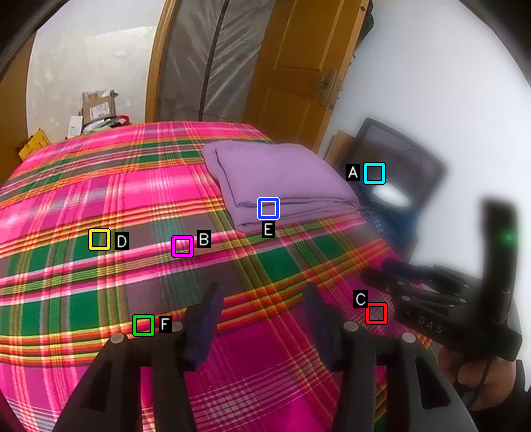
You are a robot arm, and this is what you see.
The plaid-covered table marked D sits 7 in from the camera.
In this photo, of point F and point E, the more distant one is point E.
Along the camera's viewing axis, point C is 7 in out.
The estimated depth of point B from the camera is 8 in.
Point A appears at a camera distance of 30 in.
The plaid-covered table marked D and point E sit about 8 in from each other.
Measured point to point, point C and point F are 9 in apart.
